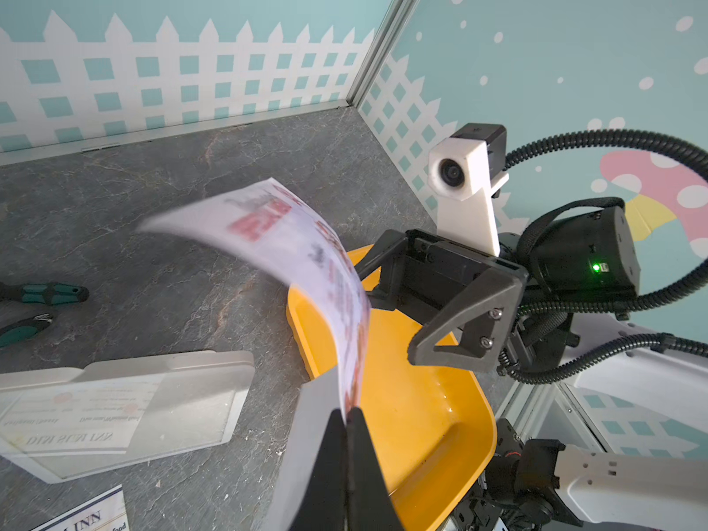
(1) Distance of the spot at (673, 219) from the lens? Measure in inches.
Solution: 18.4 in
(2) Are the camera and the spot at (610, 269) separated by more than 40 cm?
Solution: no
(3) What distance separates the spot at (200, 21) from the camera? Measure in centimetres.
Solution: 41.9 cm
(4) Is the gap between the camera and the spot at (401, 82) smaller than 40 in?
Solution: yes
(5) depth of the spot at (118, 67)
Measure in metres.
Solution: 0.401 m
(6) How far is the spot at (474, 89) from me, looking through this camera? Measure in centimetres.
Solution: 59.1 cm
